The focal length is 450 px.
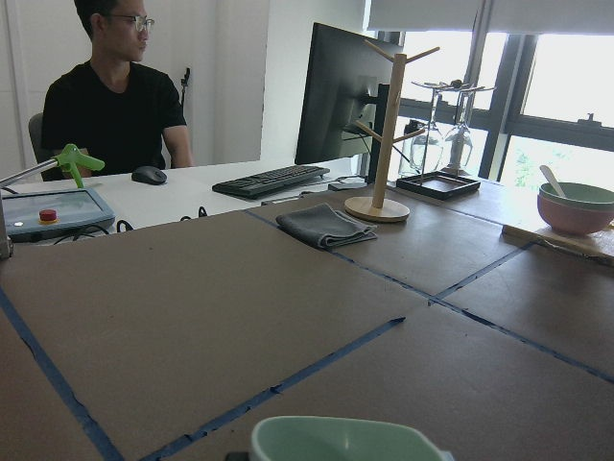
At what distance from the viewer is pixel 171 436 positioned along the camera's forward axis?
0.319m

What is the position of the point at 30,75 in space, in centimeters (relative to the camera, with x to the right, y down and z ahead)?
(-130.9, -74.2, 209.6)

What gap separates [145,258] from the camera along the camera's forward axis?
0.579 m

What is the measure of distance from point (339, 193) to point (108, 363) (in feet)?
2.197

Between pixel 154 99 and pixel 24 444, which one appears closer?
pixel 24 444

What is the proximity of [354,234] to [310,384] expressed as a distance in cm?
35.4

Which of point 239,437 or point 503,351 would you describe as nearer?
point 239,437

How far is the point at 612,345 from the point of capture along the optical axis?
0.491m

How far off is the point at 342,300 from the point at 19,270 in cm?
38.0

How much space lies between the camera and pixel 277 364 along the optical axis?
1.330 feet

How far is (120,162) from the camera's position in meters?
1.523

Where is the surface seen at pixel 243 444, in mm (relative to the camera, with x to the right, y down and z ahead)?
(-46, 152, 319)

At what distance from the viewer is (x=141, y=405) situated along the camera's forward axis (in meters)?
0.343

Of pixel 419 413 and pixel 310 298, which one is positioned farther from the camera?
pixel 310 298

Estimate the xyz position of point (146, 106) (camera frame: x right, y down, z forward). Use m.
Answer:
(-0.556, -0.437, 1.541)

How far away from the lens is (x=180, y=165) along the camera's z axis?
1.659 m

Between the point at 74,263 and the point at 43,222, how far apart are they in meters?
0.359

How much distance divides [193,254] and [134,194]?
0.630 metres

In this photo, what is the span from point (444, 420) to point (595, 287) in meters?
0.412

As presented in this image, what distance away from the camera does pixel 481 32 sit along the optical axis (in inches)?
47.79

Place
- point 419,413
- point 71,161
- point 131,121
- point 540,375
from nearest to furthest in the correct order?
point 419,413 → point 540,375 → point 71,161 → point 131,121

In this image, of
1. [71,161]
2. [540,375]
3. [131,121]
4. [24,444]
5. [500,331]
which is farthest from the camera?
[131,121]

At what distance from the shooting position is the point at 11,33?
1.997 meters
